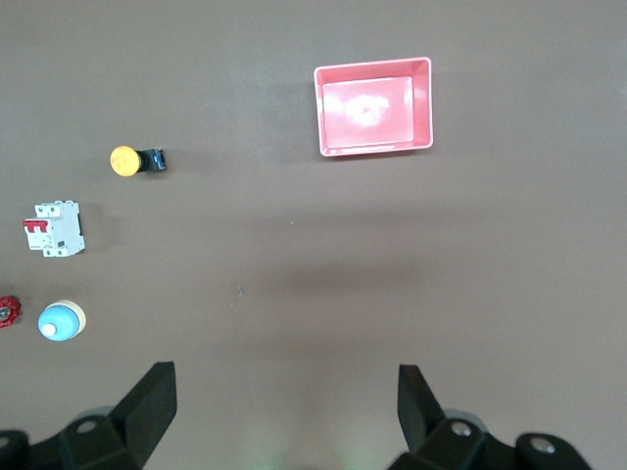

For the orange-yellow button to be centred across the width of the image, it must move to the right.
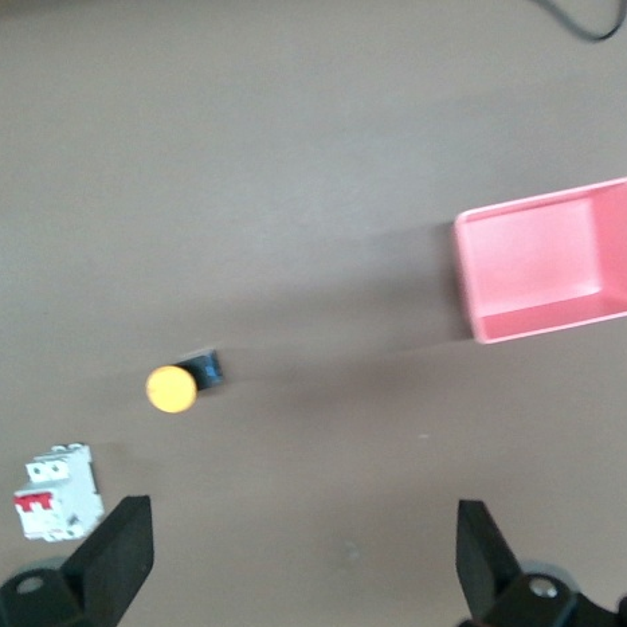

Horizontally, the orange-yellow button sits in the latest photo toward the left.
